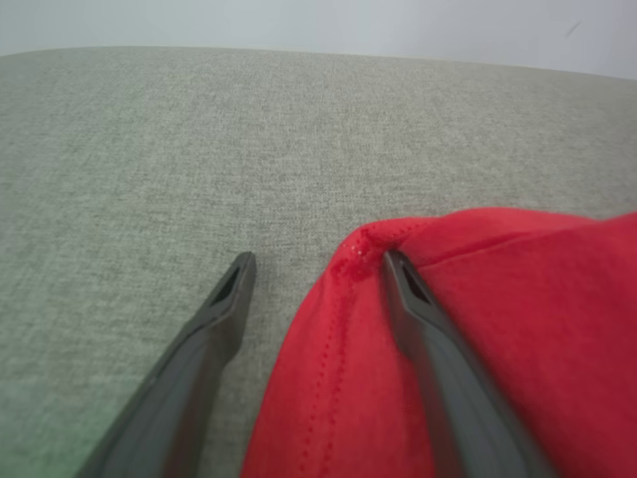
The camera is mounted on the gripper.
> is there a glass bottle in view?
No, there's no glass bottle in view.
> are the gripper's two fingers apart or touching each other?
apart, not touching
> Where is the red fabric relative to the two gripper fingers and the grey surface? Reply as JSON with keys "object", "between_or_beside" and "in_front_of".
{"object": "red fabric", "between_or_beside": "gripper fingers", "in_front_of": "grey surface"}
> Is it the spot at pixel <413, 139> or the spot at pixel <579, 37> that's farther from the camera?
The spot at pixel <579, 37>.
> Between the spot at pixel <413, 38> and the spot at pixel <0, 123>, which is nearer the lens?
The spot at pixel <0, 123>.
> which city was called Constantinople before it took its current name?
Istanbul was formerly called Constantinople.
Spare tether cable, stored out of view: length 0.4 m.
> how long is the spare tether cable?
The spare tether cable is 0.4 m long.
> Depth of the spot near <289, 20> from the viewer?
~36.1cm.
